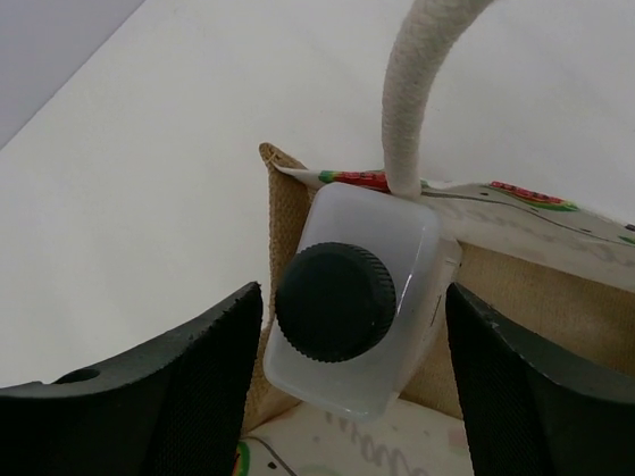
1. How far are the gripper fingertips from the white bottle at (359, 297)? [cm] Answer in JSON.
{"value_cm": 2.4}
